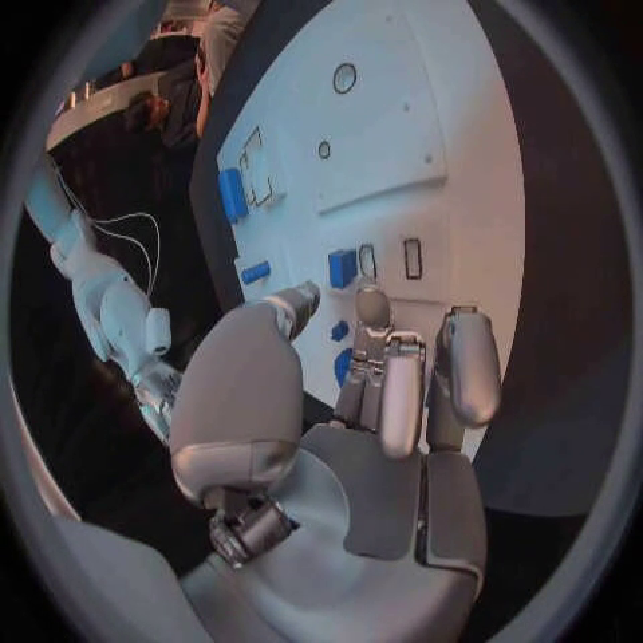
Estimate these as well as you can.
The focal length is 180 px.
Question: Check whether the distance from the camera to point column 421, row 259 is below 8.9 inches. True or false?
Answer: True

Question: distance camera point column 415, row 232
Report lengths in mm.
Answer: About 110 millimeters

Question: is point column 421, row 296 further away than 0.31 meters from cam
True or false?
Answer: False

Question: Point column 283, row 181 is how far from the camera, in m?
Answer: About 0.172 meters

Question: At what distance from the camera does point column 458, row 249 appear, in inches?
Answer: About 3.9 inches

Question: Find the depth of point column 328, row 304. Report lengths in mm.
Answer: About 198 millimeters

